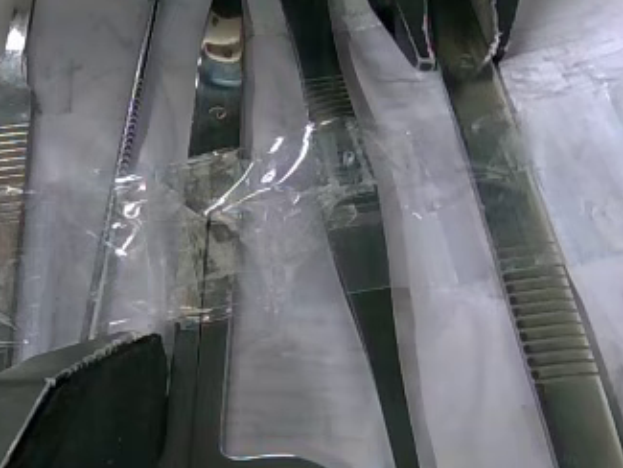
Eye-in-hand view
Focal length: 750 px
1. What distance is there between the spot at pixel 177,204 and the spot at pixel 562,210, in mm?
~59 mm
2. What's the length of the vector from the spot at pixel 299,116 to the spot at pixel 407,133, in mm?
~18 mm
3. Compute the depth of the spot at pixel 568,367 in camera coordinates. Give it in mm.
~97 mm
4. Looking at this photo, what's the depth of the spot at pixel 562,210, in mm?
~112 mm
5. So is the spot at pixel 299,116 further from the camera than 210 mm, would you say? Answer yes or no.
no
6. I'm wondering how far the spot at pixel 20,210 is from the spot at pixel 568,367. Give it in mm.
~87 mm
